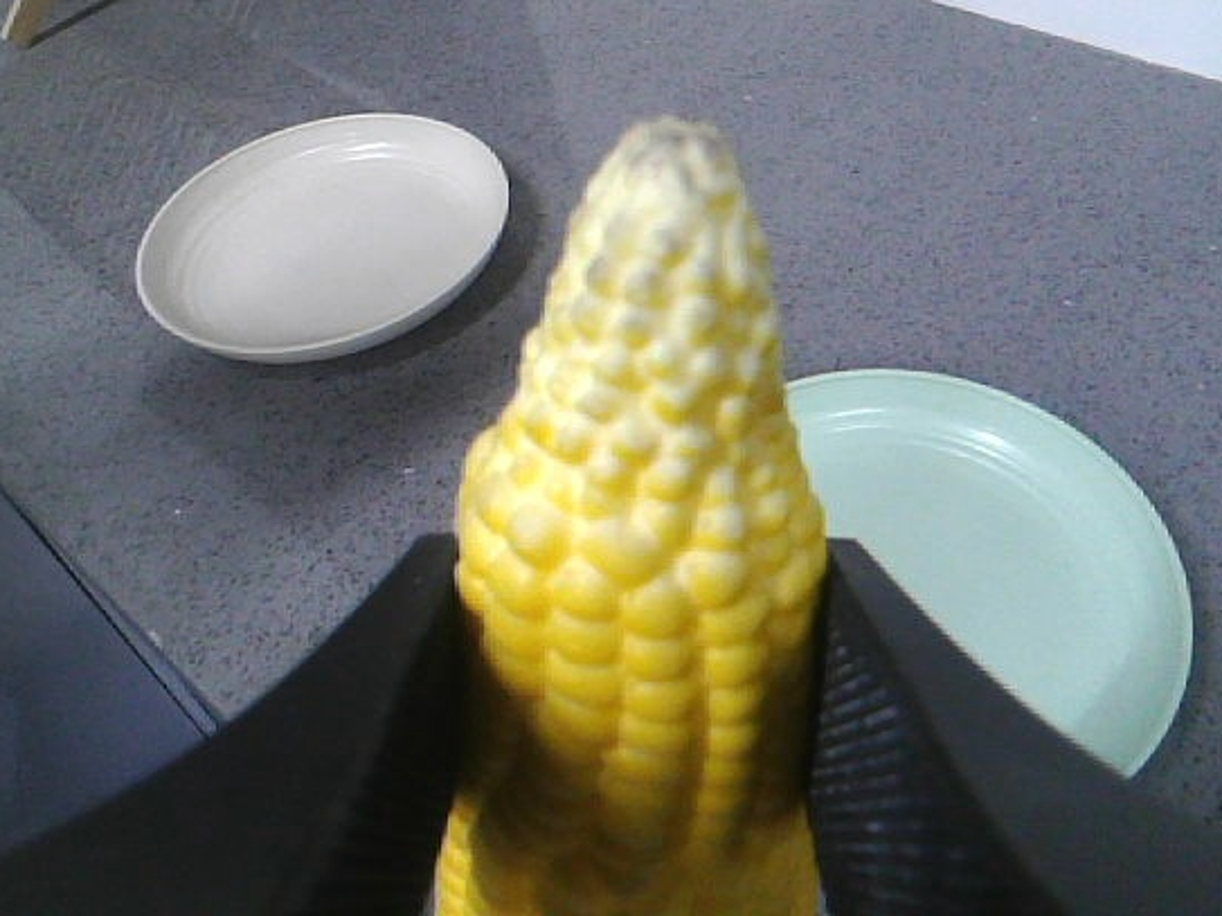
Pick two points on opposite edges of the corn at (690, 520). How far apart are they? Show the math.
Physical size ≈ 3.5 cm
Opposite edges: (458, 515), (822, 523)
Size in pixels = √((822 - 458)² + (523 - 515)²) = 364 px
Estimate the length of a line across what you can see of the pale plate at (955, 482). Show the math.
Physical size ≈ 17.7 cm
Opposite edges: (831, 373), (1185, 684)
Size in pixels = √((1185 - 831)² + (684 - 373)²) = 471 px
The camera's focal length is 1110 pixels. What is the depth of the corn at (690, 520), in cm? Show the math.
Depth = focal length · physical size / size in pixels = 1110 · 3.5 / 364 = 10.7 cm
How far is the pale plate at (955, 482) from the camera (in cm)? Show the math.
Depth = focal length · physical size / size in pixels = 1110 · 17.7 / 471 = 41.7 cm
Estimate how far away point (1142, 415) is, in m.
0.485
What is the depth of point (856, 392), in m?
0.481
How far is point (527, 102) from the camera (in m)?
0.716
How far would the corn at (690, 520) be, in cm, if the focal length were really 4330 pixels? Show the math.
Depth = focal length · physical size / size in pixels = 4330 · 3.5 / 364 = 41.6 cm
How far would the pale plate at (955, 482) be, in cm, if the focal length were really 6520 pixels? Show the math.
Depth = focal length · physical size / size in pixels = 6520 · 17.7 / 471 = 245.0 cm
